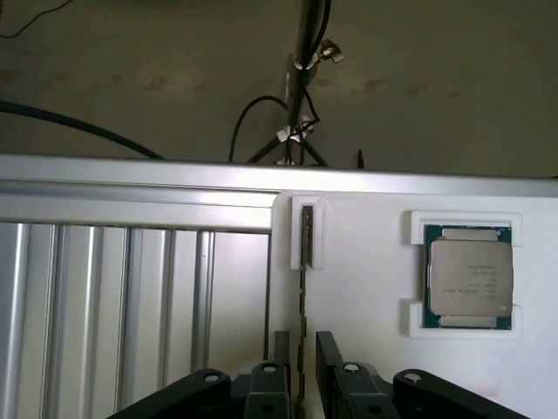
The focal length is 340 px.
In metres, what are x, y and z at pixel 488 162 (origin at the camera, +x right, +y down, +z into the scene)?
(0.656, -0.158, 1.060)

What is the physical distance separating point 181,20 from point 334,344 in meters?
1.207

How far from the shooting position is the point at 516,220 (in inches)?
7.00

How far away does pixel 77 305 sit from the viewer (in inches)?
7.41

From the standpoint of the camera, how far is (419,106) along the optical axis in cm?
107.4

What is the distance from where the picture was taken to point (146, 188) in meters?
0.192

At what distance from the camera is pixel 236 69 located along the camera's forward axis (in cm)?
107.3

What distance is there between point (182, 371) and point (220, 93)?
0.997m

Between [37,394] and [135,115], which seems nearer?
[37,394]

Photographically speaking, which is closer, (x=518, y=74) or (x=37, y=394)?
(x=37, y=394)

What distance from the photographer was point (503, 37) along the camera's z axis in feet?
3.624

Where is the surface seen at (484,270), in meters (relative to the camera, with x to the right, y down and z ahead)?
(0.103, 0.028, 0.170)

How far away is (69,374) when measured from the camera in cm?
18.6

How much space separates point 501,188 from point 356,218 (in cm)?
8.6

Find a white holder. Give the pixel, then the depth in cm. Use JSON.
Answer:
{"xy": [317, 248], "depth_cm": 16.2}

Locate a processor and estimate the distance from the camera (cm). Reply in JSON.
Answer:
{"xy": [468, 280], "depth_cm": 17.0}

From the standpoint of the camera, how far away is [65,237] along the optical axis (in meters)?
0.190

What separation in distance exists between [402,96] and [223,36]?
597 millimetres
